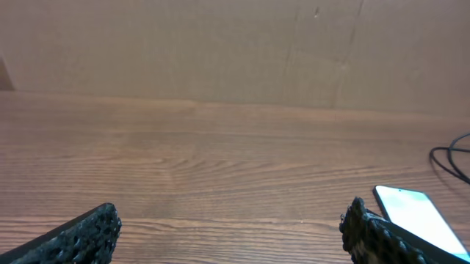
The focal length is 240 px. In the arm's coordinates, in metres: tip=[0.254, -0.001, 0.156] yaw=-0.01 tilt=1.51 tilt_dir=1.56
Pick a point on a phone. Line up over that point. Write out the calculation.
Phone: pixel (408, 209)
Going straight down, the gripper lands: below the picture
Offset right in the picture ≈ 0.253 m
Offset up in the picture ≈ 0.167 m
Picture right, in the arm's axes = (cos(yaw), sin(yaw)) = (cos(-0.01), sin(-0.01)) = (1.000, -0.010)
Picture up, in the arm's axes = (-sin(yaw), cos(yaw)) = (0.010, 1.000)
Move = offset right · picture right + offset up · picture up = 0.253 · (1.000, -0.010) + 0.167 · (0.010, 1.000) = (0.255, 0.164) m
Goal = tip + move = (0.254, -0.001) + (0.255, 0.164) = (0.509, 0.163) m
Distance to move = √(0.255² + 0.164²) = 0.303 m
Lined up to begin with (within 0.02 m)? 0.303 ≥ 0.02, so no
